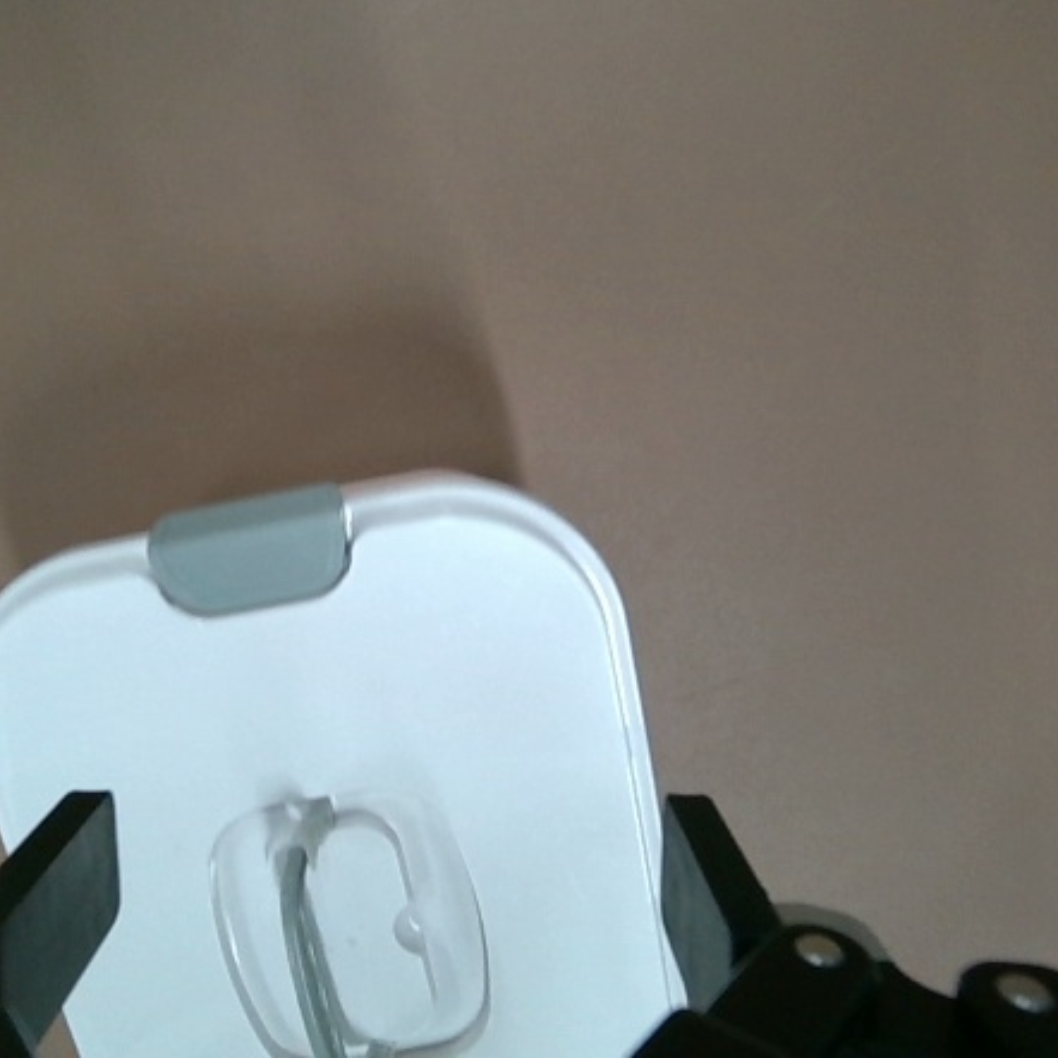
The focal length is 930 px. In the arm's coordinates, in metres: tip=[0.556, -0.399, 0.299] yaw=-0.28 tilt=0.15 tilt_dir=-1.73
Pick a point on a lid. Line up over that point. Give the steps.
Lid: pixel (393, 654)
Spot straight below the gripper: (408, 578)
Offset right in the picture ≈ -0.006 m
Offset up in the picture ≈ -0.028 m
Picture right, in the arm's axes = (cos(yaw), sin(yaw)) = (cos(-0.28), sin(-0.28)) = (0.961, -0.276)
Picture up, in the arm's axes = (-sin(yaw), cos(yaw)) = (0.276, 0.961)
Move = offset right × picture right + offset up × picture up = -0.006 × (0.961, -0.276) + (-0.028) × (0.276, 0.961) = (-0.013, -0.025) m
Goal = tip + move = (0.556, -0.399) + (-0.013, -0.025) = (0.543, -0.424) m
Distance to move = √((-0.013)² + (-0.025)²) = 0.028 m
Lined up already (within 0.02 m)? 0.028 ≥ 0.02, so no
